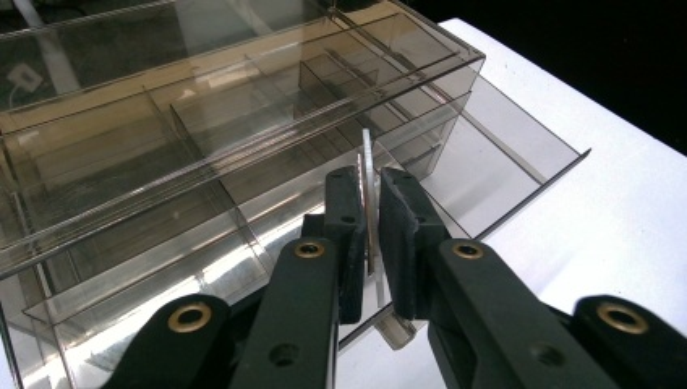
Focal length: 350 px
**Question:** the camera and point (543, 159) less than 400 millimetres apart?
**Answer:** yes

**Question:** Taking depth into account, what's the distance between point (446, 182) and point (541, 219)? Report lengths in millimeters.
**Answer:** 75 millimetres

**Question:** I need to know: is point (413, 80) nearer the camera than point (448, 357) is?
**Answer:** no

